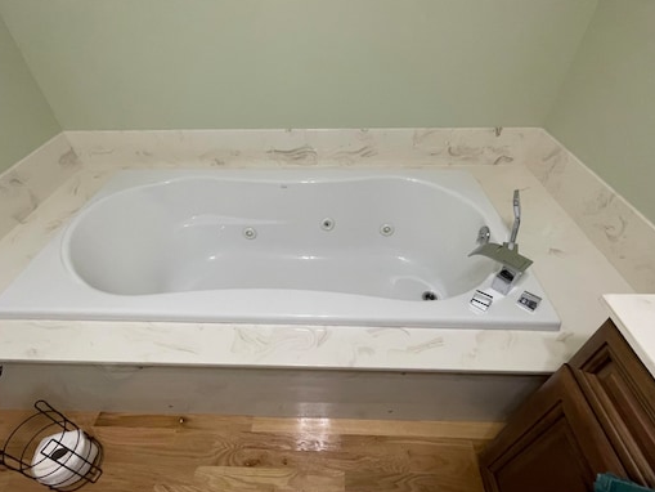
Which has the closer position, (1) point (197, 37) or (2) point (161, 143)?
(1) point (197, 37)

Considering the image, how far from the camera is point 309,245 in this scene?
1.54m

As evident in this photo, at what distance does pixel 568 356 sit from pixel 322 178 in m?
0.97

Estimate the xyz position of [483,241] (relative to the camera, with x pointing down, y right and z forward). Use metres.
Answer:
(-0.02, 0.52, 1.16)

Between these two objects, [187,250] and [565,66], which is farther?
[187,250]

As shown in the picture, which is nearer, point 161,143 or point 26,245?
point 26,245

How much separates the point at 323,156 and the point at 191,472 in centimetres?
121

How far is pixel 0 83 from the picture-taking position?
1139 millimetres

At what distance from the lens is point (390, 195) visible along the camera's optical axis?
1.41 metres

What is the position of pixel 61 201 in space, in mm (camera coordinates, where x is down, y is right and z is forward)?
(-179, -1065, 1315)

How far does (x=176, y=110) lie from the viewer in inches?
53.2

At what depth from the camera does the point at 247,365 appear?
0.82 meters

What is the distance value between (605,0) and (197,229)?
5.47 feet

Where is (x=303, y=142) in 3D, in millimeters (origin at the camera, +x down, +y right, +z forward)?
(-441, -106, 1421)

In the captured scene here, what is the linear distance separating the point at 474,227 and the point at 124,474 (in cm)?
139

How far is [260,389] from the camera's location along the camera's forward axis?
0.95 metres

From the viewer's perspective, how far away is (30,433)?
1079 millimetres

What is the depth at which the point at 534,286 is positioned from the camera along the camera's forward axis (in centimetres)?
93

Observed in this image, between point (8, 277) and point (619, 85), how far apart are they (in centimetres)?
193

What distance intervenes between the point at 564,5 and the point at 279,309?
1320 mm

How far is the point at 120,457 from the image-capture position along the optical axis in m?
1.04
